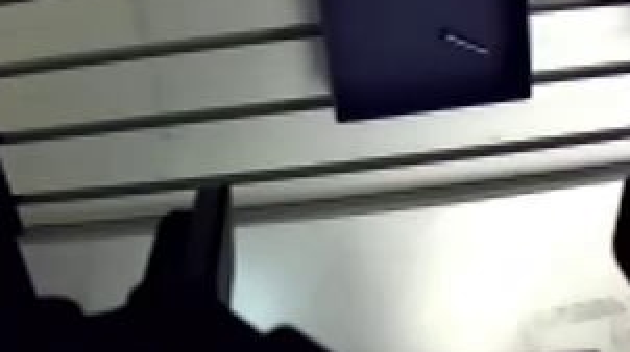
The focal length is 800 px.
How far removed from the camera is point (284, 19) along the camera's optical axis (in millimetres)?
495

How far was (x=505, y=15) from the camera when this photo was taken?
48.7 cm

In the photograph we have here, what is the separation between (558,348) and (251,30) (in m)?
0.349

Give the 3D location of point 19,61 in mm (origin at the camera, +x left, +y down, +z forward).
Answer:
(197, -75, 505)

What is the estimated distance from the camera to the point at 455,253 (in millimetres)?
570

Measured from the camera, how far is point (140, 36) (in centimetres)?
49.8

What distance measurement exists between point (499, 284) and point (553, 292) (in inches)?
1.78

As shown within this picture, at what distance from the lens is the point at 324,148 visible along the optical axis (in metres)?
0.538

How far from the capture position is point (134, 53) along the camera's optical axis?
1.671 feet

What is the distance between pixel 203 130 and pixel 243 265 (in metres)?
0.106

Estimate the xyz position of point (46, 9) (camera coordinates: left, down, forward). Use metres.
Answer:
(0.173, -0.106, 0.488)

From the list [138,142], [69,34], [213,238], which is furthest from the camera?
[138,142]

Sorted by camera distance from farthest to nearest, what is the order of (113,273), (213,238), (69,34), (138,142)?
(113,273) > (138,142) > (69,34) > (213,238)

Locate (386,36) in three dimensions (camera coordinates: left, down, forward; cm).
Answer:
(-4.5, -8.7, 49.4)

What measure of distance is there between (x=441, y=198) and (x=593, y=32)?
0.507 feet

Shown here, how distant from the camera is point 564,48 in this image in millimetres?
506

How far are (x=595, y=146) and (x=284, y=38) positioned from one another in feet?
0.758

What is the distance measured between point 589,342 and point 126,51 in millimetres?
419

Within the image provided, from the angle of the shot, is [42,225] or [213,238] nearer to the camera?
[213,238]

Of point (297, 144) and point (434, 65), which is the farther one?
point (297, 144)

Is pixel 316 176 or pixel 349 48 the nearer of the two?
pixel 349 48

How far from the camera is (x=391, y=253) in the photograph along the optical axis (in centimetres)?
57.0

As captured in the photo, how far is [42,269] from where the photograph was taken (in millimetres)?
575
